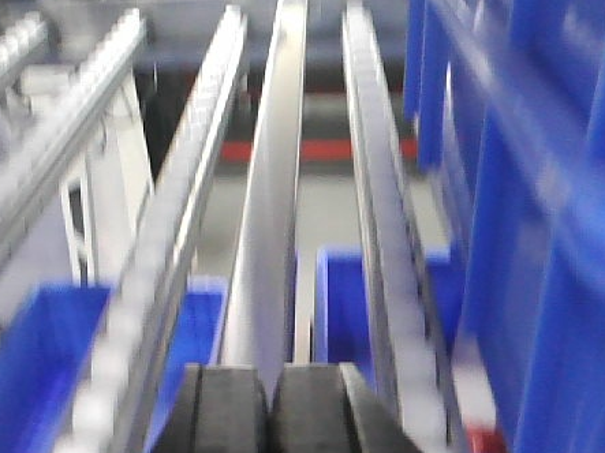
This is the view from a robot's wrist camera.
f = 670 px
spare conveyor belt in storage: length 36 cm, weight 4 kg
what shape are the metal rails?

long, straight and narrow

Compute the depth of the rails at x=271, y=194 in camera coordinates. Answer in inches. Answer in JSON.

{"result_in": 20.6}

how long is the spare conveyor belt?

36 cm

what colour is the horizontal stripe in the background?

the stripe in the background is red.

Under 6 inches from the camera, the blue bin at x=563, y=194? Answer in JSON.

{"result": false}

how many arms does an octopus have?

eight arms

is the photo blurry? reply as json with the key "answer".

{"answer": "yes"}

